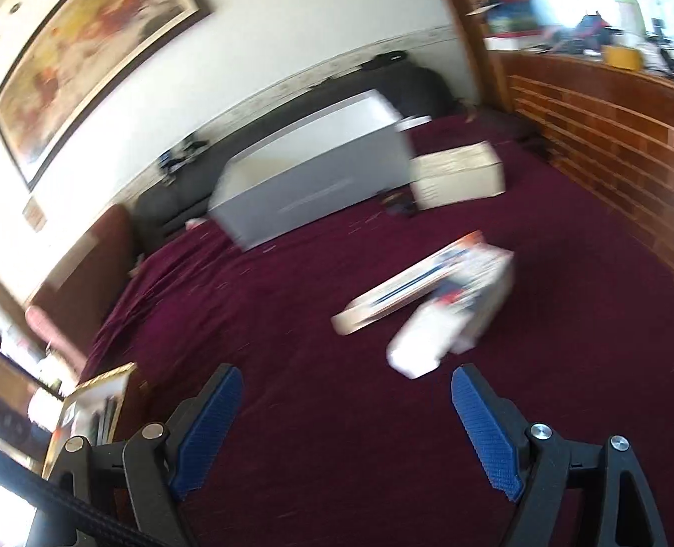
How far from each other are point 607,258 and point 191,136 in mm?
1730

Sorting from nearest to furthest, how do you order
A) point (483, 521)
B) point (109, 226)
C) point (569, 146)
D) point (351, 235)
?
point (483, 521)
point (351, 235)
point (569, 146)
point (109, 226)

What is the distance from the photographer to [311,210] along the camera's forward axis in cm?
42.4

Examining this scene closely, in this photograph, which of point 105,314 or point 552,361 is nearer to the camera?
point 552,361

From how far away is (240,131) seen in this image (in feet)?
4.477

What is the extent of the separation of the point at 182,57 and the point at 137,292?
136.4 cm

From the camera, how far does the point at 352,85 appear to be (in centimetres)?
124.7

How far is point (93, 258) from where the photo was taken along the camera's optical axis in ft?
4.024

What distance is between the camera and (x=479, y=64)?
3.606ft

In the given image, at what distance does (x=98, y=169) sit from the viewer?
4.689ft

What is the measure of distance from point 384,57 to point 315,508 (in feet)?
5.344

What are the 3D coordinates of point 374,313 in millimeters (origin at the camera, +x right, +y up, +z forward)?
(30, -31, 242)

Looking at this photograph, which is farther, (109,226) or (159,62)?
(109,226)

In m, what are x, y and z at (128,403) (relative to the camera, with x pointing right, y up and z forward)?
(-0.244, -0.148, 0.274)

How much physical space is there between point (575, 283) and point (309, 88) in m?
1.563

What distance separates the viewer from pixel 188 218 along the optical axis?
1437 millimetres

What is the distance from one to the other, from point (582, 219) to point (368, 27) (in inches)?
60.69

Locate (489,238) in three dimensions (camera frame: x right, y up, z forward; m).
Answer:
(0.147, 0.035, 0.271)

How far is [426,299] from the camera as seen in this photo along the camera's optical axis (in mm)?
251

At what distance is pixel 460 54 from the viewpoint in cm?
124.8

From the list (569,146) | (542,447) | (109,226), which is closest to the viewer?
(542,447)

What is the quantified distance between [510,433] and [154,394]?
0.383 metres

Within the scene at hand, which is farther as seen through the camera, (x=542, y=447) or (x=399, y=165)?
(x=399, y=165)
